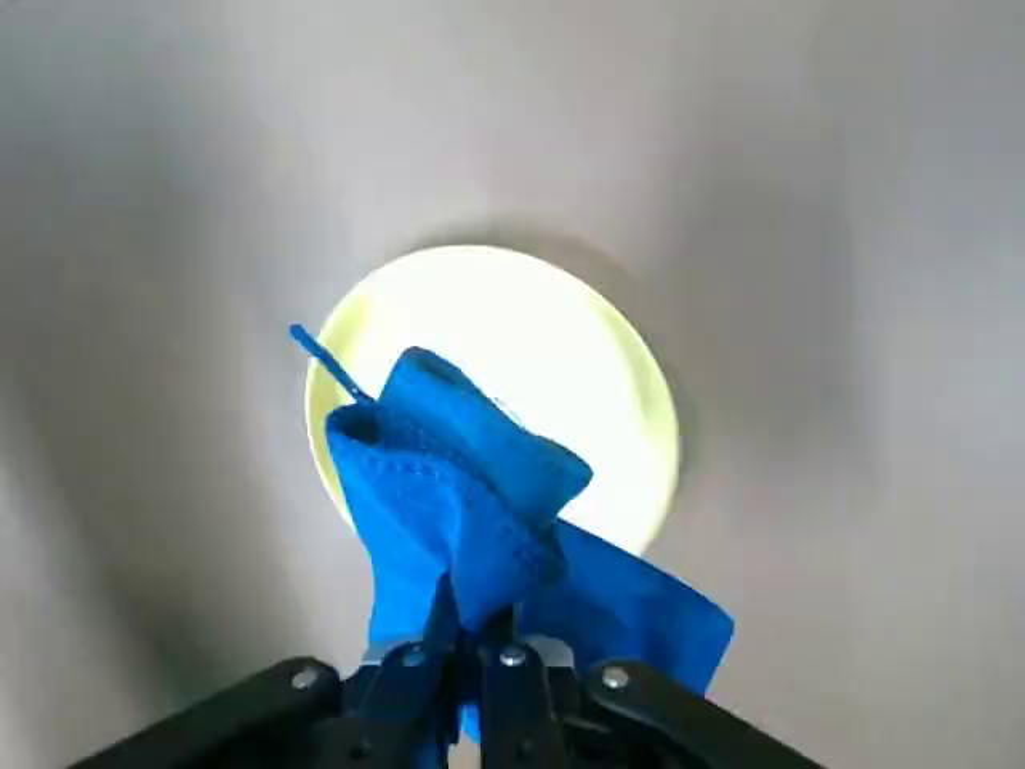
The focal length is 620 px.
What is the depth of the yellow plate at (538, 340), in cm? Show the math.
Physical size ≈ 16.9 cm
Opposite edges: (373, 272), (678, 467)
Apparent size = √((678 - 373)² + (467 - 272)²) = 362 px
Distance from the camera = focal length × physical size / apparent size = 620 × 16.9 / 362 = 28.9 cm
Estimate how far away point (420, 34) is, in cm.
26.0
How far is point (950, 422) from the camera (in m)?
0.260
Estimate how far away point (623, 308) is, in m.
0.276
